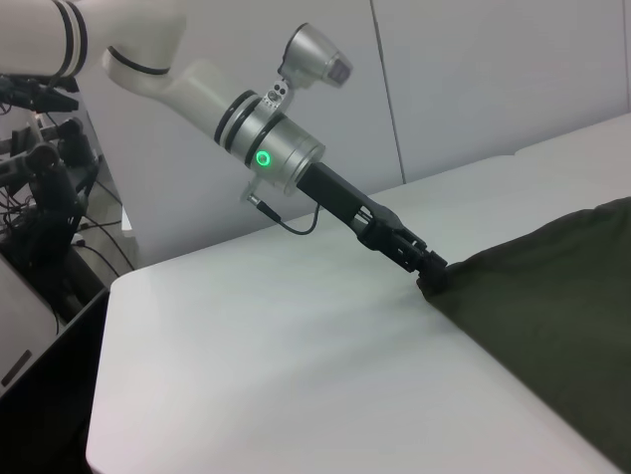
Please report the distance between the lens and the spot at (481, 460). Measure in millimetres. Just the number. Answer: 355
Compare the spot at (326, 328) with the spot at (543, 49): which one is closer to the camera? Answer: spot at (326, 328)
For the log: distance between the spot at (597, 121) and the spot at (525, 420), in millimetres? Just the number. Answer: 683
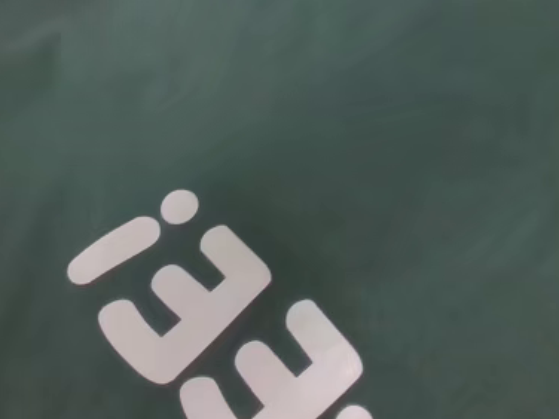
Please report the distance between the lens and the spot at (411, 162). Measure in millimetres. Just the number. Answer: 314
Compare the spot at (293, 89) with the spot at (378, 382): which one is closer to the camera? Answer: spot at (378, 382)
For the log: distance between the spot at (11, 378) and the spot at (136, 83), in millimetres? Just the number. Answer: 121
